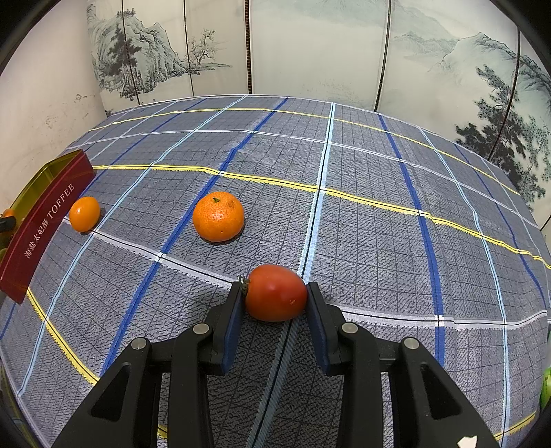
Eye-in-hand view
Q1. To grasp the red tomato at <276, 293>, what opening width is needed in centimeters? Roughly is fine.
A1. 3 cm

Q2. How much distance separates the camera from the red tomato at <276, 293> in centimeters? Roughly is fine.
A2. 10 cm

